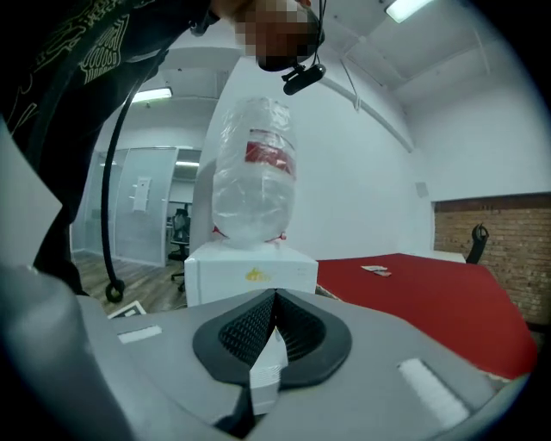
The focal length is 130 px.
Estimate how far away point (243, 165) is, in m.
0.274
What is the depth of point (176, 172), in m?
2.166
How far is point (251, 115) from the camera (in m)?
0.281
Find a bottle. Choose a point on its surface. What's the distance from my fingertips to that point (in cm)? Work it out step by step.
Where the fingertips would meet: pixel (268, 283), depth ≈ 10.7 cm
Bottle: pixel (253, 192), depth ≈ 27.7 cm
Ahead = object depth - fingertip depth = 27.7 - 10.7 = 17.0 cm
Right of the fingertips ≈ -4.4 cm
Down from the fingertips ≈ -11.9 cm
Distance = √(ahead² + right² + down²) = √(17.0² + (-4.4)² + (-11.9)²) = 21.2 cm
